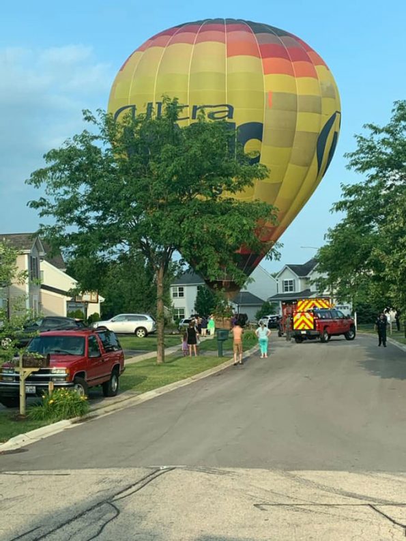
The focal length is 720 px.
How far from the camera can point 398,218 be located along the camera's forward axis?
19.2m

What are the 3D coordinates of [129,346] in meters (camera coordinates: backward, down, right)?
(-37.91, 4.02, -3.87)

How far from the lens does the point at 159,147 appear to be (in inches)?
1096

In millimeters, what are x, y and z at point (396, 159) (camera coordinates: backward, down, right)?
(-28375, -4351, 7600)

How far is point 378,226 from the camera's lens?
96.9 ft

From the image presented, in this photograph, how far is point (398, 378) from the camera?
21.1 meters

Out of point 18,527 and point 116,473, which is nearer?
point 18,527

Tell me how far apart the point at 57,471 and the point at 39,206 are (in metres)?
20.0

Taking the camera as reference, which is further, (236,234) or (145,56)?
(145,56)

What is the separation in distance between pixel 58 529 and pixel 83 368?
10.4 m

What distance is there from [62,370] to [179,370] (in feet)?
30.4

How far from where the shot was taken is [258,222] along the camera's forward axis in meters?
34.1

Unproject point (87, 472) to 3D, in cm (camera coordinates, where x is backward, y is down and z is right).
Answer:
(-935, 262, -150)

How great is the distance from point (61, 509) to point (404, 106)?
2496 centimetres

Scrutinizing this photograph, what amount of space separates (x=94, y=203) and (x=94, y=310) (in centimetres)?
4210

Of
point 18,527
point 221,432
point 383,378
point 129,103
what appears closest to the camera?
point 18,527

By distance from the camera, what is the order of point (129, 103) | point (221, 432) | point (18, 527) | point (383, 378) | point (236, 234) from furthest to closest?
point (129, 103) > point (236, 234) > point (383, 378) > point (221, 432) > point (18, 527)

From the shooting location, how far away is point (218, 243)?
27.7 meters

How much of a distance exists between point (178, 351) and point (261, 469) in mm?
26708

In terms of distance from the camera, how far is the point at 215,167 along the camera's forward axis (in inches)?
1091

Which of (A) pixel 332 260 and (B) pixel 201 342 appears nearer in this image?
(A) pixel 332 260

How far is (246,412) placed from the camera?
48.9 ft

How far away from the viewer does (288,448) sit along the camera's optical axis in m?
10.7
